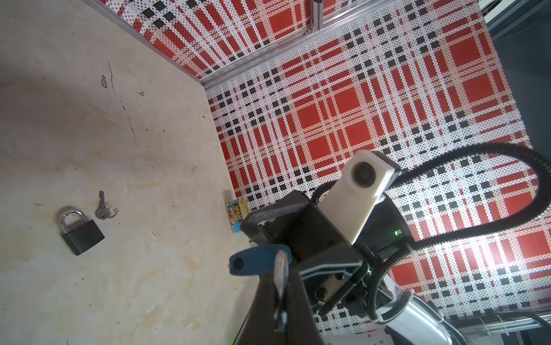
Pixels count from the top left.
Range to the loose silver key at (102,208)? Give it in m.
The loose silver key at (102,208) lies at roughly 0.278m from the camera.
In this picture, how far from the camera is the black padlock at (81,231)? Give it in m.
From where the picture was taken, the black padlock at (81,231) is about 0.239m away.
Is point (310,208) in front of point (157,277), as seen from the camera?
Yes
